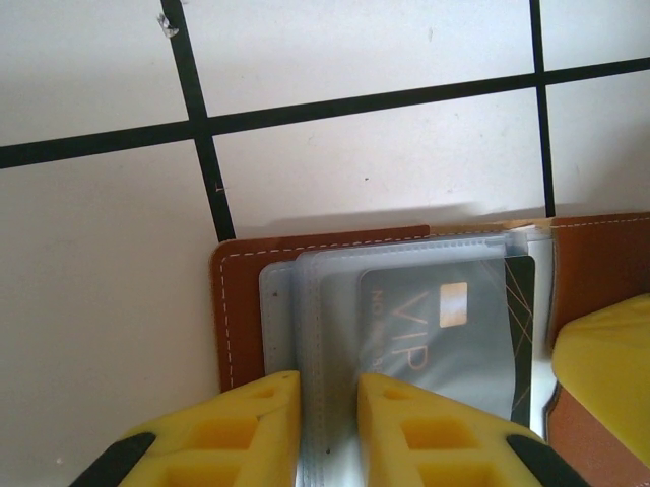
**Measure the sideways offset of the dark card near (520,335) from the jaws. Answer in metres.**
0.05 m right

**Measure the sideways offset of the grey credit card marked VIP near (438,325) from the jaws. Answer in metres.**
0.03 m right

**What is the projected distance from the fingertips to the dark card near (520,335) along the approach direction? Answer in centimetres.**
2 cm

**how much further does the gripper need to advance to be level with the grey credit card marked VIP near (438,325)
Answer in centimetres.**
1 cm

